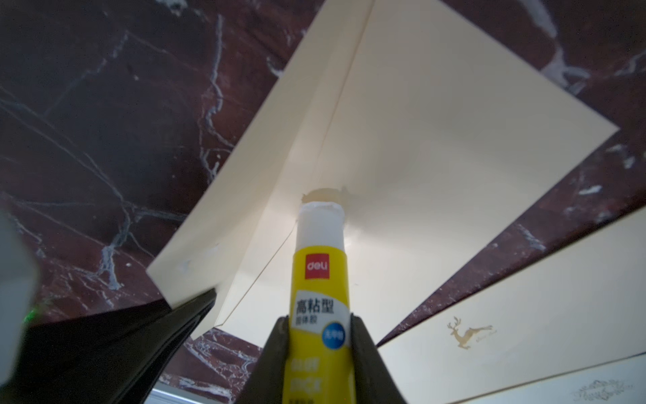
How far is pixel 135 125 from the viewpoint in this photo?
11.0cm

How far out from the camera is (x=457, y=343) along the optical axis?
155 millimetres

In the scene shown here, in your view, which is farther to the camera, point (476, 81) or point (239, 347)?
point (239, 347)

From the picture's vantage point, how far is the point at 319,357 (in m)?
0.072

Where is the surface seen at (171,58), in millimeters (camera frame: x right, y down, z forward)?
(-61, -55, 95)

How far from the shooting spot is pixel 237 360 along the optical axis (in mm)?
196

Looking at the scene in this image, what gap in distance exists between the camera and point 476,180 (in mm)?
105

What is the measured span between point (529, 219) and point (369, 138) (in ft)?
0.290

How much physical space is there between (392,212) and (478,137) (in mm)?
47

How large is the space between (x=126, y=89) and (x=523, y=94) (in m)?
0.167

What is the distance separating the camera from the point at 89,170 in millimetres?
124

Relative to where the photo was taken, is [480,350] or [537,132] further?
[480,350]

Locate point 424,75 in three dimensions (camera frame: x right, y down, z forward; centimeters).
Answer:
(4.1, -4.5, 8.8)

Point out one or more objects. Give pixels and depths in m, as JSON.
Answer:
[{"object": "gold deer", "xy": [467, 332], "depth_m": 0.150}, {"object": "glue stick", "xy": [320, 279], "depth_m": 0.089}, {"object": "cream envelope", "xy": [437, 140], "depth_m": 0.099}]

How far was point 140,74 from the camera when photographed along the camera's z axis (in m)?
0.099

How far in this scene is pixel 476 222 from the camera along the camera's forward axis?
4.49 inches

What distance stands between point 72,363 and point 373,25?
0.522 ft
